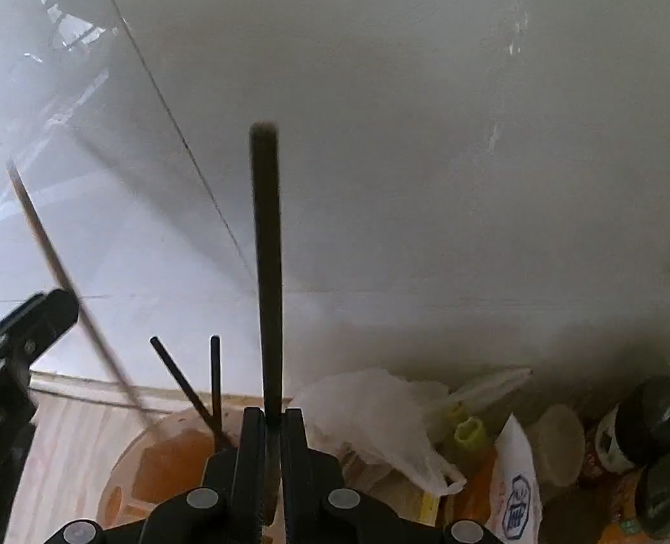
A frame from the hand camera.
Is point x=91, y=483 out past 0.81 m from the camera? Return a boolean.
False
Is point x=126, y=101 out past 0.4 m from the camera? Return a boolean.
False
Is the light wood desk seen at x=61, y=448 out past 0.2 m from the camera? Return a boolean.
True
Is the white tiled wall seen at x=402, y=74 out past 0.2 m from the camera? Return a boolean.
False
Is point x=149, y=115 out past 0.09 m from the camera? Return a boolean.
True
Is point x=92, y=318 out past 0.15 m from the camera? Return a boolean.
True
